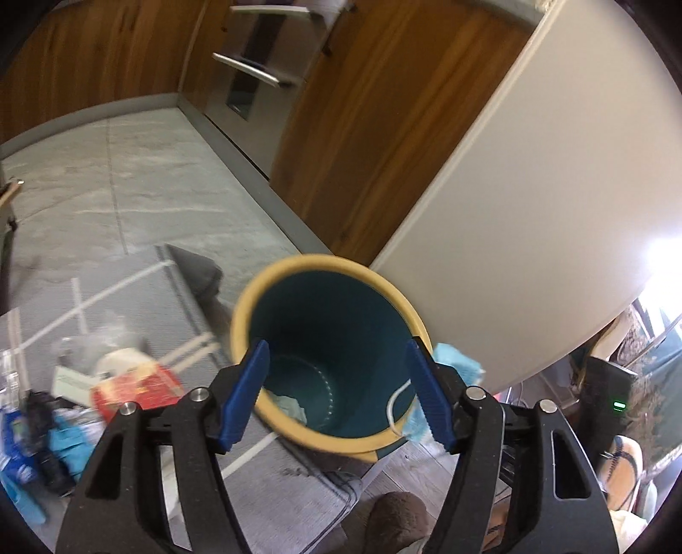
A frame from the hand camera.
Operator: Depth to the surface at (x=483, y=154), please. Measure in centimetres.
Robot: approximately 25.4 centimetres
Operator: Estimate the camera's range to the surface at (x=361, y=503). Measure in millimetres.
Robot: approximately 373 millimetres
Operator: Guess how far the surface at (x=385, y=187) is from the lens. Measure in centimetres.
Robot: approximately 48.3 centimetres
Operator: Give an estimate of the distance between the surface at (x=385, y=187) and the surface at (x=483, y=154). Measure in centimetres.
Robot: approximately 24.4 centimetres
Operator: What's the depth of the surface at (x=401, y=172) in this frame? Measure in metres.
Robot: approximately 0.449 metres
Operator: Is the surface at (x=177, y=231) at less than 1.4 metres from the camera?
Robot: yes
